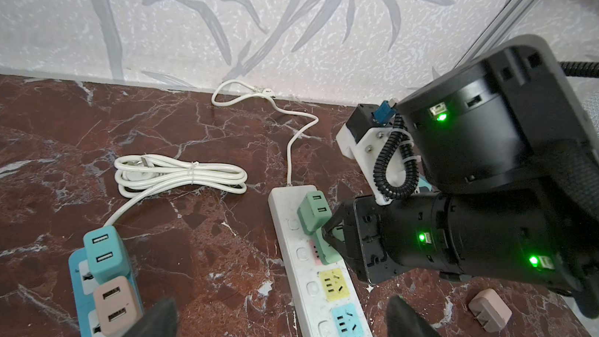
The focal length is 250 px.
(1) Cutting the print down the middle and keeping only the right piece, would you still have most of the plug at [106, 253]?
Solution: no
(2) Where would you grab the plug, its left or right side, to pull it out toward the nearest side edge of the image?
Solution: left
